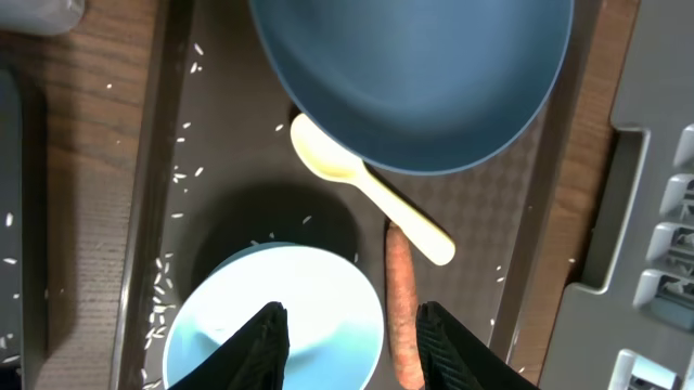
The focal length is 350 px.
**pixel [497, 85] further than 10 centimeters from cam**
Yes.

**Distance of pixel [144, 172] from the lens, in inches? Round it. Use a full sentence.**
From where the picture was taken, pixel [144, 172] is about 8 inches away.

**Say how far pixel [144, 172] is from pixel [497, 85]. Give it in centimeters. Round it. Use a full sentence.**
distance from pixel [144, 172] to pixel [497, 85] is roughly 23 centimeters

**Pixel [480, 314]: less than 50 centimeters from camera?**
Yes.

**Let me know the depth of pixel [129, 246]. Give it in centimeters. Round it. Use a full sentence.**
Pixel [129, 246] lies at roughly 20 centimeters from the camera.

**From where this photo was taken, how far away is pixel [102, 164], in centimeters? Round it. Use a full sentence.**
The distance from the camera to pixel [102, 164] is 19 centimeters.

